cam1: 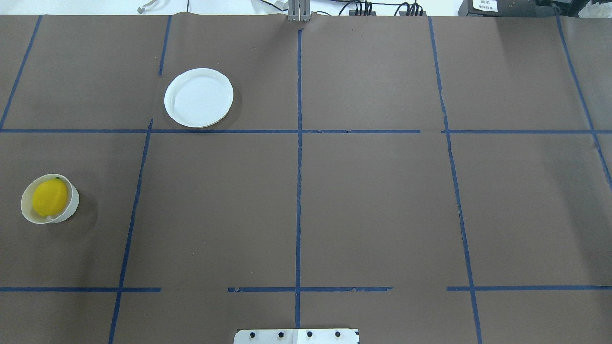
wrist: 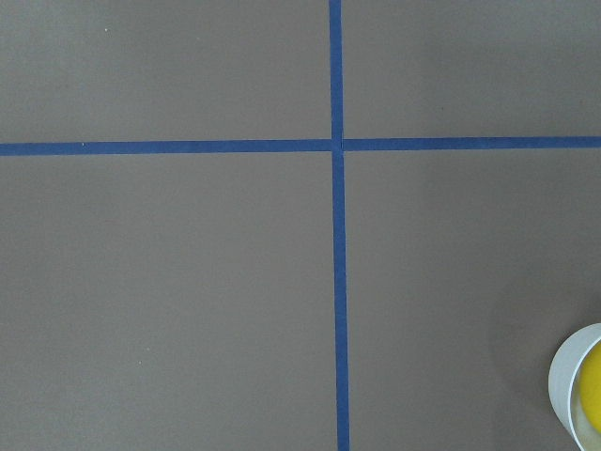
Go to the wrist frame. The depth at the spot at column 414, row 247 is 36.0 centimeters.
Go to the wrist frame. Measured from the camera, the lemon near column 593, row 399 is 32.4 centimeters away.
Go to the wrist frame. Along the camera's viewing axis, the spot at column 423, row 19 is 35.9 centimeters out.
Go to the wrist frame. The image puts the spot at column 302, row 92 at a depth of 35.7 centimeters.
